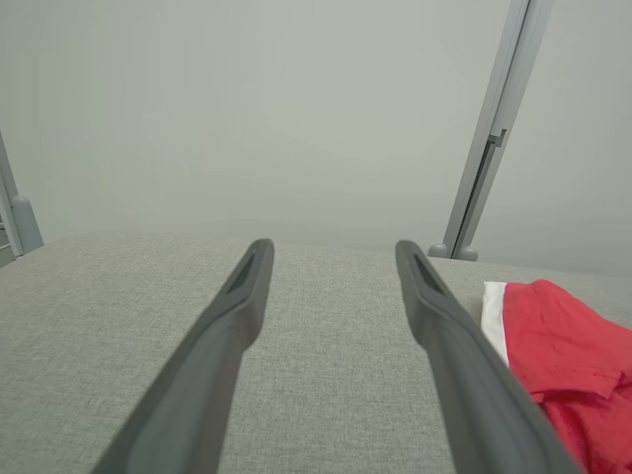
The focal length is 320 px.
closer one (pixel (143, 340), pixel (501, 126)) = pixel (143, 340)
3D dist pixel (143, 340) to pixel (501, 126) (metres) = 0.661
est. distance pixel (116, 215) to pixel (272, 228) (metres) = 0.367
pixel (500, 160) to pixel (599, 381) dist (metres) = 0.548
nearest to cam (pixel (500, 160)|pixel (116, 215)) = pixel (500, 160)
